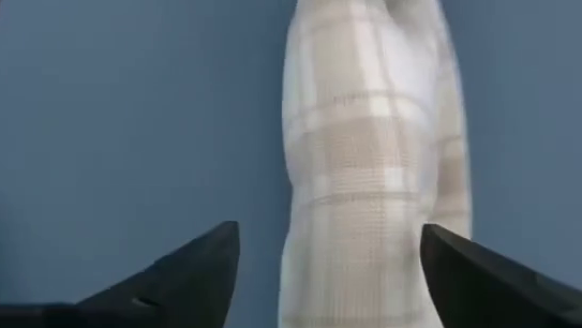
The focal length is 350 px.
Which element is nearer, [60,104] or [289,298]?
[289,298]

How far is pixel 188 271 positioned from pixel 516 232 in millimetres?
172

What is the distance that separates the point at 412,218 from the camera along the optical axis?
0.11m

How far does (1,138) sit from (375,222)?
216 millimetres

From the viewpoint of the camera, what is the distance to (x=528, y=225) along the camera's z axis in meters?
0.17

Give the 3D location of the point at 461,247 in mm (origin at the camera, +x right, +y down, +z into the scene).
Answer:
(42, 21, 85)

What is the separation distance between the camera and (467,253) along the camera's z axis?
81 mm

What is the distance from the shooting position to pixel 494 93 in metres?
0.20

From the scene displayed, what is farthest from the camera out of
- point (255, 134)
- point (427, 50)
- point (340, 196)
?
point (255, 134)

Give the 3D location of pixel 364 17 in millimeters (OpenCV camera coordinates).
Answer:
(28, -55, 132)

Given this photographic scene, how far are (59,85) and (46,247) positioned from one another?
9.6cm

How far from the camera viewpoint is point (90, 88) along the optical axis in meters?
0.21

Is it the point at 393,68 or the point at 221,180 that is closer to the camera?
the point at 393,68

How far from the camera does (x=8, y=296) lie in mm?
176

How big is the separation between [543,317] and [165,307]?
65 millimetres

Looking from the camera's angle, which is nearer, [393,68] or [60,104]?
[393,68]

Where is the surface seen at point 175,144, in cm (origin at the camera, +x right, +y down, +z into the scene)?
(-6.4, -1.1, 19.6)

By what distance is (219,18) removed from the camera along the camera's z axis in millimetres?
221

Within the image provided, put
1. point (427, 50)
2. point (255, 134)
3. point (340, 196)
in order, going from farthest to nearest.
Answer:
1. point (255, 134)
2. point (427, 50)
3. point (340, 196)

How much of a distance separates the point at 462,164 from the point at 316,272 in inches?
3.53

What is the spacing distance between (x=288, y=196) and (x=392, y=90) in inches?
3.23

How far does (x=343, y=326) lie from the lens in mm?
105

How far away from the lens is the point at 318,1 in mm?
136
